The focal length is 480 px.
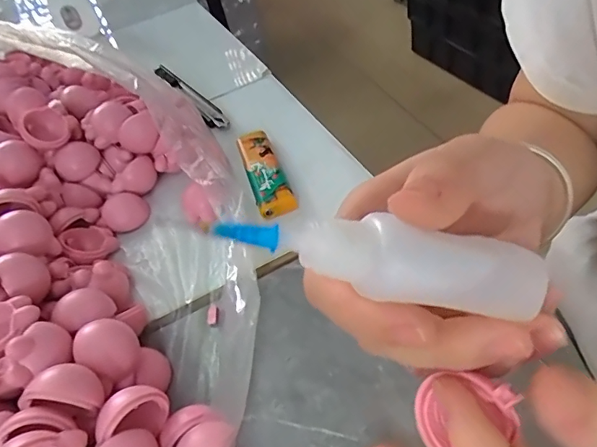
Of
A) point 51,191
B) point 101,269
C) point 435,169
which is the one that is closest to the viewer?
point 435,169

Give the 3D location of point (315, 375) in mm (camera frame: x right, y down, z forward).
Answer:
(8, 72, 227)

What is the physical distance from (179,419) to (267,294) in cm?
8.3

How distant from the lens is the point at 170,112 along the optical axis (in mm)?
329

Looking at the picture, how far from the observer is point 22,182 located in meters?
0.303

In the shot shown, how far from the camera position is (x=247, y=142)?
0.336 meters

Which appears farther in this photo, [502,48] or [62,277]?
[502,48]

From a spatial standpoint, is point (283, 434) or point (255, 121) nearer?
point (283, 434)

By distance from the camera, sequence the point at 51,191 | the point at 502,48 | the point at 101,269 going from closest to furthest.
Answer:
the point at 101,269 < the point at 51,191 < the point at 502,48

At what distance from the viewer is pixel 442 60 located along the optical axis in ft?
5.478

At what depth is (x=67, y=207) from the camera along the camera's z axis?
30.0 centimetres

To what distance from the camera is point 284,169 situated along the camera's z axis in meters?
0.315

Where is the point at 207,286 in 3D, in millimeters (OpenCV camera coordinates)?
(-51, 36, 269)

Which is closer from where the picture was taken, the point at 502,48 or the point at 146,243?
the point at 146,243

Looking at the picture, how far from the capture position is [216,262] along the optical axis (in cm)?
28.1

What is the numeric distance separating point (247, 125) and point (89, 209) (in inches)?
5.23

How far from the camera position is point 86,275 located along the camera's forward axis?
25.0cm

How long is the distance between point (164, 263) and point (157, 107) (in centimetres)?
10.9

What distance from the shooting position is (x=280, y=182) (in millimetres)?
305

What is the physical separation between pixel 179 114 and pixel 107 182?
6.8 centimetres

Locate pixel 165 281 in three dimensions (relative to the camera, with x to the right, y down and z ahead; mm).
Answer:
(-77, 34, 277)

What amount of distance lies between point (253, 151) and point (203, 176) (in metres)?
0.049

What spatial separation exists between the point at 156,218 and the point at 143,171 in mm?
34
